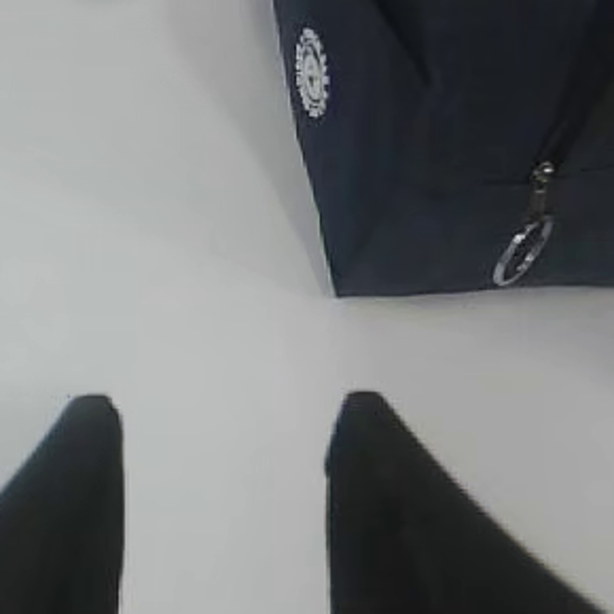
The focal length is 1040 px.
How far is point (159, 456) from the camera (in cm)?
37.9
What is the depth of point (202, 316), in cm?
41.1
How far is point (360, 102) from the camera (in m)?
0.353
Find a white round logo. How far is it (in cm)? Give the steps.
Pixel: (312, 60)
Edge pixels: (312, 30), (312, 117)
Size in pixels = 117 - 30 = 87 px
Actual size ≈ 3.3 cm
Distance from the camera = focal length · actual size / size in pixels = 1040 · 3.3 / 87 = 39.4 cm
